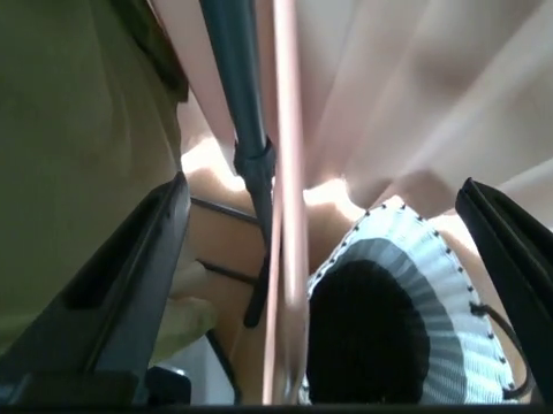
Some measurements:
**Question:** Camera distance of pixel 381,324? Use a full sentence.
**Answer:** The range from the camera to pixel 381,324 is 95.5 cm.

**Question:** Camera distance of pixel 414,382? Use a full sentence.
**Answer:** The range from the camera to pixel 414,382 is 89.6 cm.

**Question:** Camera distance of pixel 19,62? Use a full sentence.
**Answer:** The range from the camera to pixel 19,62 is 23.9 cm.

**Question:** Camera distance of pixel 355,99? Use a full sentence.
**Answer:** The range from the camera to pixel 355,99 is 55.0 cm.

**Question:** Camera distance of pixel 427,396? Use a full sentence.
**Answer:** The range from the camera to pixel 427,396 is 83.3 cm.

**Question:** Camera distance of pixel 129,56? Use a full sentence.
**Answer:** The range from the camera to pixel 129,56 is 42.7 cm.

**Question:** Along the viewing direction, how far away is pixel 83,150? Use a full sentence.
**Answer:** The depth of pixel 83,150 is 31.2 cm.

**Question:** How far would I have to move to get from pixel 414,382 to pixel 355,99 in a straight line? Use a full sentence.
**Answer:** Pixel 414,382 and pixel 355,99 are 71.8 cm apart.

